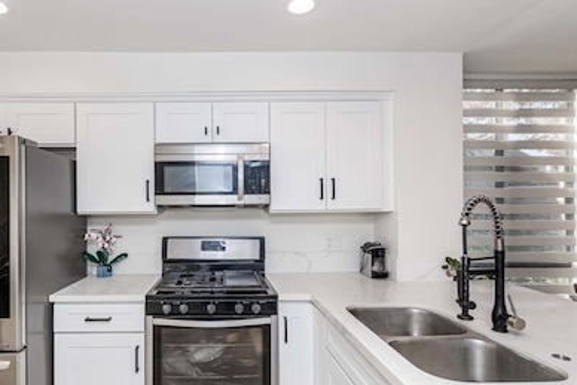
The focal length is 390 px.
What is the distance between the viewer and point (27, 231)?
184 centimetres

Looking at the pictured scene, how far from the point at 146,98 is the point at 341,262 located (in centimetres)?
185

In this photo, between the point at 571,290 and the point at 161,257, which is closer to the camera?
the point at 161,257

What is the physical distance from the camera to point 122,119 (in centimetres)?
250

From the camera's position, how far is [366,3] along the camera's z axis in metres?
2.07

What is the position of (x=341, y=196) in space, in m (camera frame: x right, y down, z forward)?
(0.33, 0.04, 2.76)

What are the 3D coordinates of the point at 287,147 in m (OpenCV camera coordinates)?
(-0.03, -0.30, 2.71)

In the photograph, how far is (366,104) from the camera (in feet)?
9.24

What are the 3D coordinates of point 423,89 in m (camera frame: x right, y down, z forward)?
(0.85, -0.67, 2.82)

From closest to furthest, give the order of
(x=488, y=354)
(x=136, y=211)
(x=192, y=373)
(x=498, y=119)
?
1. (x=488, y=354)
2. (x=192, y=373)
3. (x=136, y=211)
4. (x=498, y=119)

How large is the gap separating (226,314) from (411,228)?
4.54 feet

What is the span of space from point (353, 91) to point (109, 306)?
206cm

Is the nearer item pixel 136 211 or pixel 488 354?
pixel 488 354

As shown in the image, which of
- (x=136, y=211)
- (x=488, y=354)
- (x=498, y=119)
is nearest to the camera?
(x=488, y=354)

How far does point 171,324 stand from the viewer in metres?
2.10

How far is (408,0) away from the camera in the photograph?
207 cm

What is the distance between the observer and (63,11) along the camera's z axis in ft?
6.10

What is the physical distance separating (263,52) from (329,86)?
48 cm

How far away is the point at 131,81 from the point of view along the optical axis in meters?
2.44

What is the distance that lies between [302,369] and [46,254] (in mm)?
1631

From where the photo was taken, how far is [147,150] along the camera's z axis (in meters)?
2.52

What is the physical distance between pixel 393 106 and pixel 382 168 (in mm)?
420

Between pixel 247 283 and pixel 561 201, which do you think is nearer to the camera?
pixel 247 283
